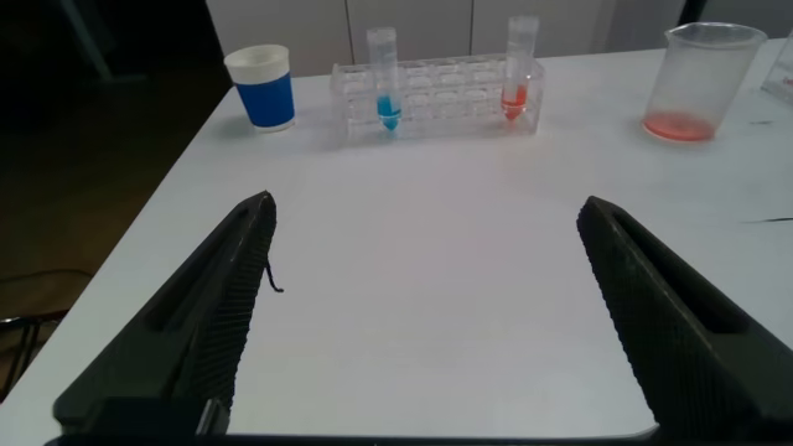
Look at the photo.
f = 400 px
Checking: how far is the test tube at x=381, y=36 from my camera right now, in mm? About 436 millimetres.
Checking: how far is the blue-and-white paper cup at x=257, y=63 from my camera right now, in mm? About 509 millimetres.
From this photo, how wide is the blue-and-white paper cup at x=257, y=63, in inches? About 2.5 inches.
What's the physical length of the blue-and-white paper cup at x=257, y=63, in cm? About 10.9 centimetres.
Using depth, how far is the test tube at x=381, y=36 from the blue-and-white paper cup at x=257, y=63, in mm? About 176 millimetres.
